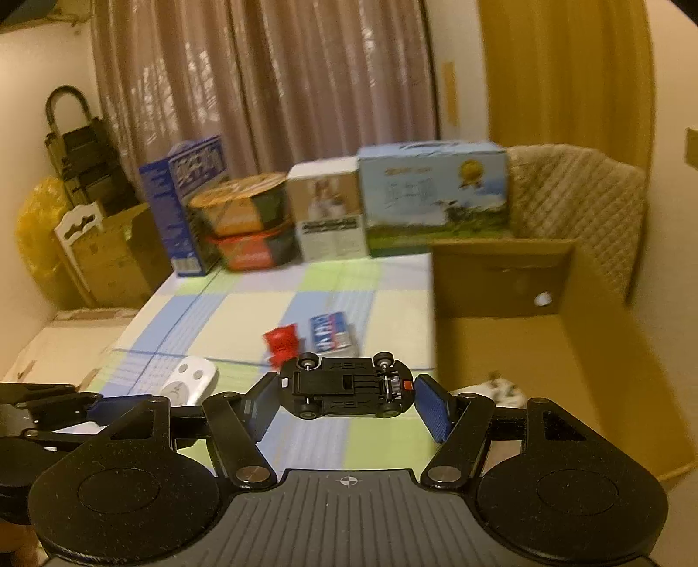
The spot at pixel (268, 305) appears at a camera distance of 55.2 centimetres.
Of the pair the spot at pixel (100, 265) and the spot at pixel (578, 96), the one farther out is the spot at pixel (100, 265).
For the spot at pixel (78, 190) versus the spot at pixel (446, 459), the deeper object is the spot at pixel (78, 190).
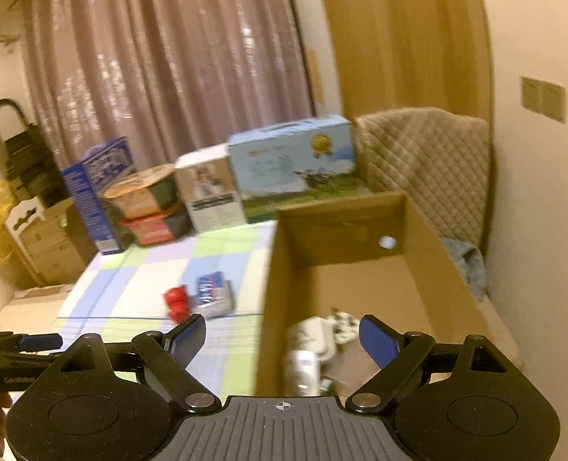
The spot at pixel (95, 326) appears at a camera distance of 45.8 centimetres.
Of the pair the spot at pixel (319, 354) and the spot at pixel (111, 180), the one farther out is the spot at pixel (111, 180).
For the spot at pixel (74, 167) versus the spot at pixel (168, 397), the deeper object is the spot at pixel (74, 167).
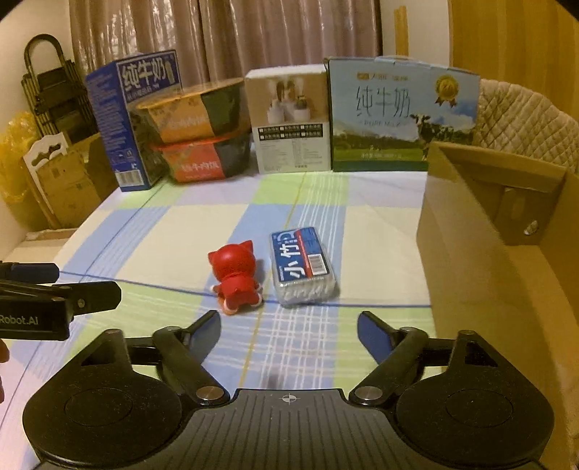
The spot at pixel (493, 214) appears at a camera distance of 24.8 centimetres.
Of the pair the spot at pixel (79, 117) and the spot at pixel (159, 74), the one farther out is the spot at pixel (79, 117).
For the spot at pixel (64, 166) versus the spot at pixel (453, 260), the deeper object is the spot at pixel (64, 166).
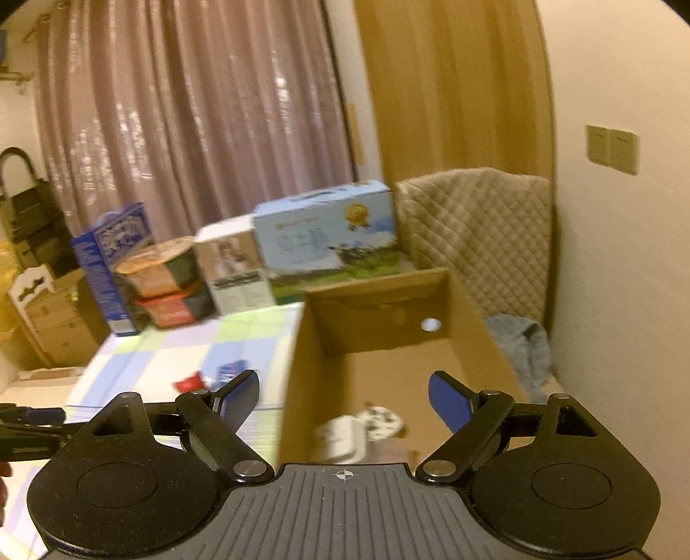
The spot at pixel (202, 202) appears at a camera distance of 143.1 centimetres.
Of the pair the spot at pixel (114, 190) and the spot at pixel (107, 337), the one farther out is the spot at pixel (114, 190).
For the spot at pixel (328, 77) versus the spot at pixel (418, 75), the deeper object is the spot at pixel (328, 77).
